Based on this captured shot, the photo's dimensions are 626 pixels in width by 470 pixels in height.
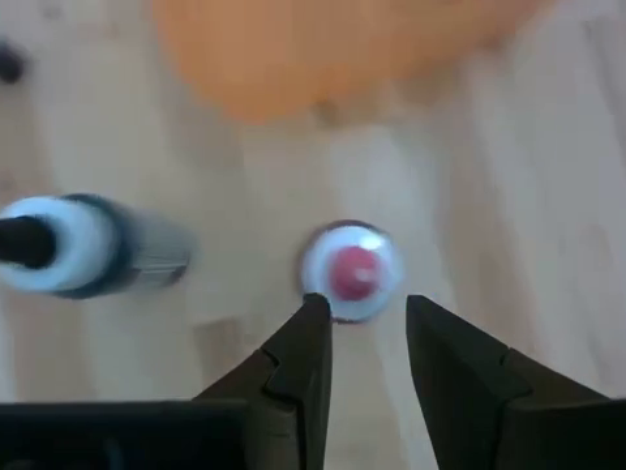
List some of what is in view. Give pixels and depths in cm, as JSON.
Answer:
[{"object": "black bottle", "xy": [74, 246], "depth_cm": 12.0}, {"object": "pink-capped bottle", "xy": [351, 266], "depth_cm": 20.6}]

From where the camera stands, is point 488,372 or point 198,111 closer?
point 488,372

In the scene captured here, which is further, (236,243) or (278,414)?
(236,243)

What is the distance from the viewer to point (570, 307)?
0.216m

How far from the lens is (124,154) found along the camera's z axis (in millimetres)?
220

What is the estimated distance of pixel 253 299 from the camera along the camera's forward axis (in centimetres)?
21.5

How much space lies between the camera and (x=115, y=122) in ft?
0.724

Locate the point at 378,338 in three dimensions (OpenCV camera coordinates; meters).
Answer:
(0.034, 0.053, 0.214)

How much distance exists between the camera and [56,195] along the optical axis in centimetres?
21.8

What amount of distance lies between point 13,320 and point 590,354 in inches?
11.64

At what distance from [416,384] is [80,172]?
199 mm

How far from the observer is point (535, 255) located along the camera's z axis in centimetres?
21.8

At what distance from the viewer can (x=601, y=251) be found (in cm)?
21.8

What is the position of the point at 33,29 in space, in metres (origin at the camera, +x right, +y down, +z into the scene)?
(-0.145, -0.107, 0.224)

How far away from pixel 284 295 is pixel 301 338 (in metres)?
0.137

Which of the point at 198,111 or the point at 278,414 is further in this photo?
the point at 198,111

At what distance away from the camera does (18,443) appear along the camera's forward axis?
0.120 feet
